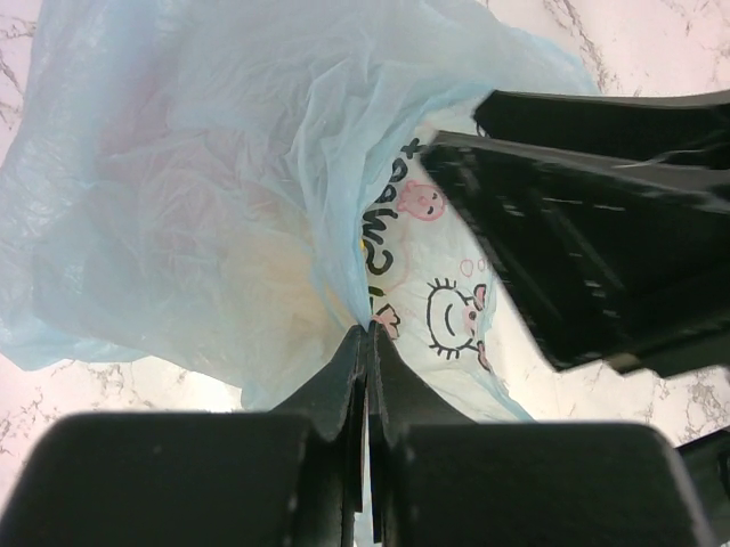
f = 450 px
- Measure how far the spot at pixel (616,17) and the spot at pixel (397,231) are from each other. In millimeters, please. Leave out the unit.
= 285
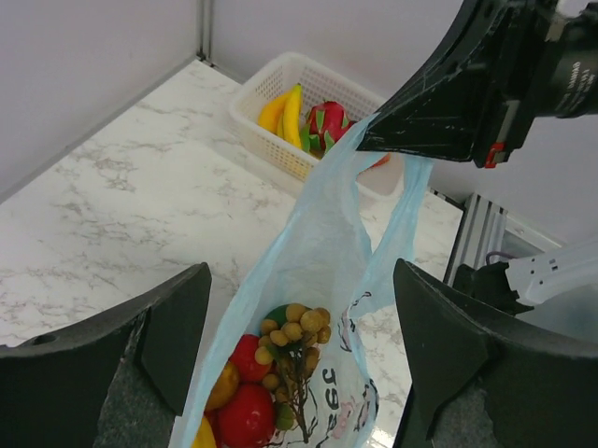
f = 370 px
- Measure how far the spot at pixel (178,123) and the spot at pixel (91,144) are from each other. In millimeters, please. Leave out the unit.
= 165
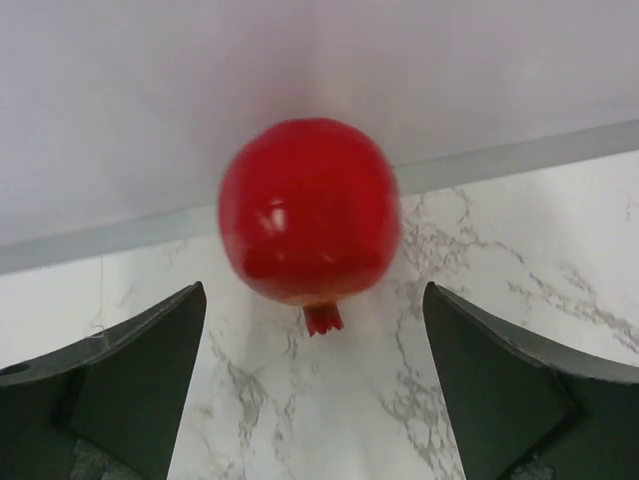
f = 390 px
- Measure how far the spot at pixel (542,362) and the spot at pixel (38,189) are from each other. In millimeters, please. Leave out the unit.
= 207
